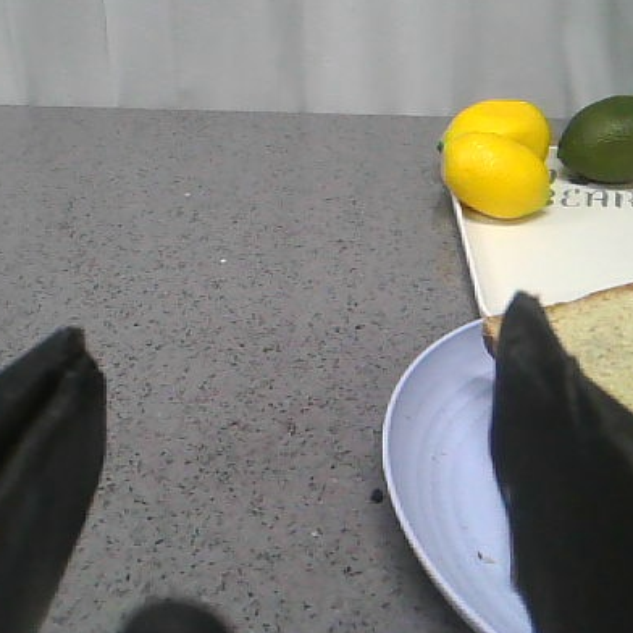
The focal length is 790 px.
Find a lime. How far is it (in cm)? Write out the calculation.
Location: (619, 136)
Edge pixels: (617, 96), (617, 184)
Size in pixels = 184 − 96 = 88 px
True size ≈ 6.8 cm
Depth = focal length × true size ÷ size in pixels = 790 × 6.8 ÷ 88 = 61.0 cm
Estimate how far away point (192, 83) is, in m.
0.756
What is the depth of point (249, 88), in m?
0.759
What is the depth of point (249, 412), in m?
0.396
